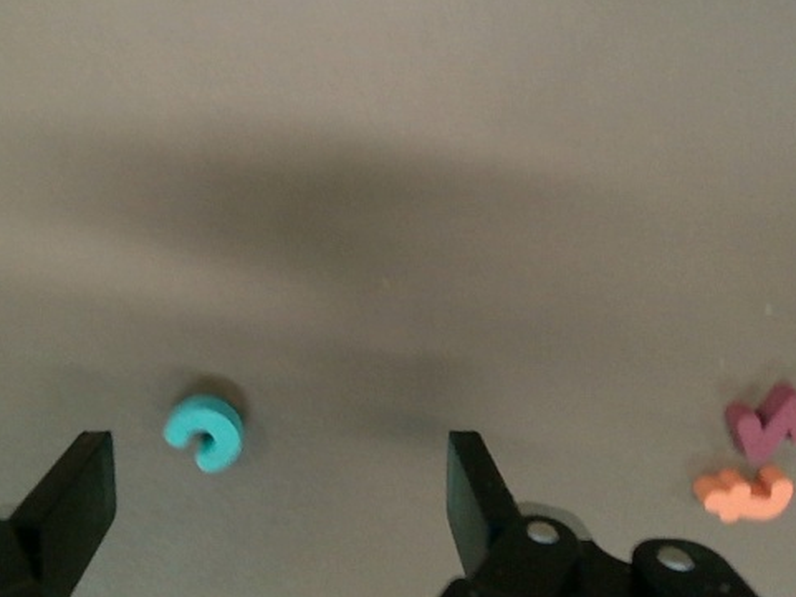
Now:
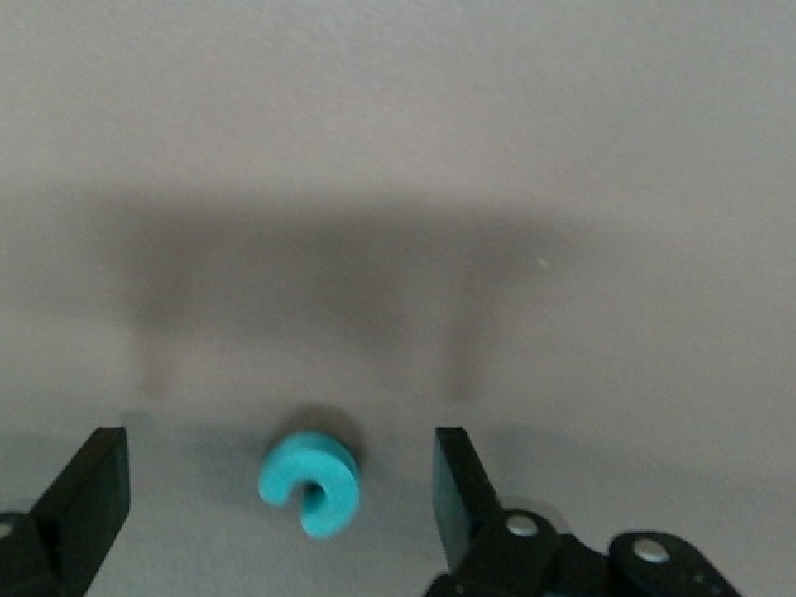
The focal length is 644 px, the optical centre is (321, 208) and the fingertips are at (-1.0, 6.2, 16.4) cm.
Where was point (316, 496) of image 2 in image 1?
[208, 442]
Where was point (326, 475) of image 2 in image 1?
[216, 428]
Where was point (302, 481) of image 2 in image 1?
[198, 431]
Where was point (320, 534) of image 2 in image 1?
[210, 469]
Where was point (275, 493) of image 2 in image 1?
[177, 439]
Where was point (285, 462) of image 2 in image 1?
[186, 416]
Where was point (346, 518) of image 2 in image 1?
[230, 458]
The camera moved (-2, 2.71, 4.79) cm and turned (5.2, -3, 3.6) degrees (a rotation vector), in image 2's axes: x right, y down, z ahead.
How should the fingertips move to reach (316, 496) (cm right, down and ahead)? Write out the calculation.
In image 1: (208, 442)
Lens distortion: small
Corrected for the turn = (208, 442) rotated by (-5.2, 3, -3.6) degrees = (256, 514)
Parallax in x = 256 - 316 = -60 px
Pixels from centre = 256 - 321 = -65 px
Depth = (focal length × move right - pixels from centre × move ahead) / parallax = (644 × (-2) - (-65) × 4.79) / (-60) = (-1288 - (-311.35)) / (-60) = -976.65 / (-60) = 16.3 cm
Right of the camera = (x - centre x) × depth / focal length = (316 - 321) × 16.3 / 644 = -0.1 cm
Down from the camera = (y - centre y) × depth / focal length = (496 - 208) × 16.3 / 644 = 7.3 cm
From the fingertips = (right, down, depth) - fingertips = (-0.1, 7.3, 16.3) - (-1.0, 6.2, 16.4) = (0.9, 1.1, -0.1) cm
Is that point where the fingertips would close? maybe
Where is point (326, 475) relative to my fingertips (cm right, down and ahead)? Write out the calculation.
In image 1: (216, 428)
Lens distortion: small
Corrected for the turn = (216, 428) rotated by (-5.2, 3, -3.6) degrees = (263, 499)
Parallax in x = 263 - 326 = -63 px
Pixels from centre = 263 - 321 = -58 px
Depth = (focal length × move right - pixels from centre × move ahead) / parallax = (644 × (-2) - (-58) × 4.79) / (-63) = (-1288 - (-277.82)) / (-63) = -1010.18 / (-63) = 16.0 cm
Right of the camera = (x - centre x) × depth / focal length = (326 - 321) × 16.0 / 644 = 0.1 cm
Down from the camera = (y - centre y) × depth / focal length = (475 - 208) × 16.0 / 644 = 6.6 cm
From the fingertips = (right, down, depth) - fingertips = (0.1, 6.6, 16.0) - (-1.0, 6.2, 16.4) = (1.1, 0.4, -0.4) cm
Is that point where the fingertips would close? yes
